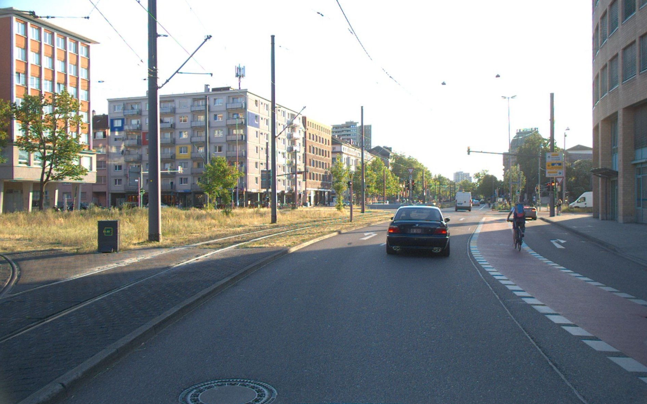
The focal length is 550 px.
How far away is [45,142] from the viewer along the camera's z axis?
2364 inches

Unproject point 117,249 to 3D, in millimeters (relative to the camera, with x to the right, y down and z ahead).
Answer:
(-5920, 1300, 15979)

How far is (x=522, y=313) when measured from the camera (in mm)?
7856

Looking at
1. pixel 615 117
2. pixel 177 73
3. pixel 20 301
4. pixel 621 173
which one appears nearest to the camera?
pixel 20 301

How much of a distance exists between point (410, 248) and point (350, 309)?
719cm

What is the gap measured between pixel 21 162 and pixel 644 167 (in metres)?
62.9

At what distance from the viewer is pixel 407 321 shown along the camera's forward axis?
7.24 m

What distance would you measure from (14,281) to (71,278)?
1117 mm

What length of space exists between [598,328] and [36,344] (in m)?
6.64

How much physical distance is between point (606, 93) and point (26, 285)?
126ft

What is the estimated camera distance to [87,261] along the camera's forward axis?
45.7ft

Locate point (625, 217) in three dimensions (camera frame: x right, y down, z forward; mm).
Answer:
(18727, 893, 34099)

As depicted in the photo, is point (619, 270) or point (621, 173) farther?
point (621, 173)

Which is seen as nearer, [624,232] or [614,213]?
[624,232]

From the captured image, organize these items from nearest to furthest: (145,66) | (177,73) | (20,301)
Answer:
(20,301)
(145,66)
(177,73)

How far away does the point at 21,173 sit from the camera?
64441 mm

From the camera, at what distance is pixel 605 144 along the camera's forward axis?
39.4 m

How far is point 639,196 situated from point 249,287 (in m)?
31.7

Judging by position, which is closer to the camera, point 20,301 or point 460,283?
point 20,301

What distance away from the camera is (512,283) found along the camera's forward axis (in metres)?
10.8

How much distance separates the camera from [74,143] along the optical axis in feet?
204

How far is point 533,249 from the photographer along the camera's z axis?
1922 centimetres

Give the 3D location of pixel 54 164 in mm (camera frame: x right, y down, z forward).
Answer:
(-29215, -3855, 60266)
